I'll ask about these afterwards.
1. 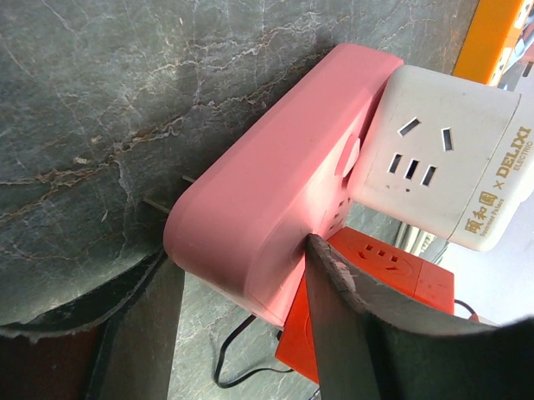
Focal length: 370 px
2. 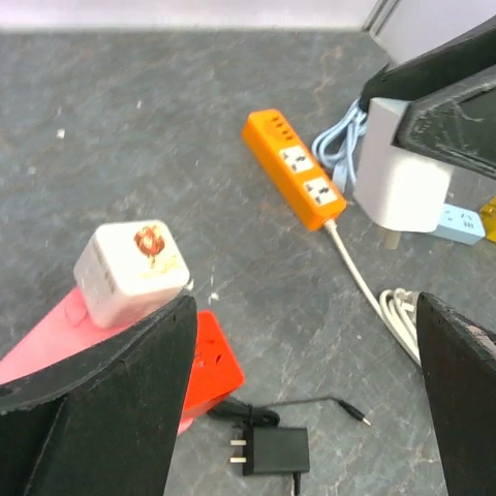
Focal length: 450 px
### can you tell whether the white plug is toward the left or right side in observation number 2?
Left

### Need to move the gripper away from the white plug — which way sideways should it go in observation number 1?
Left

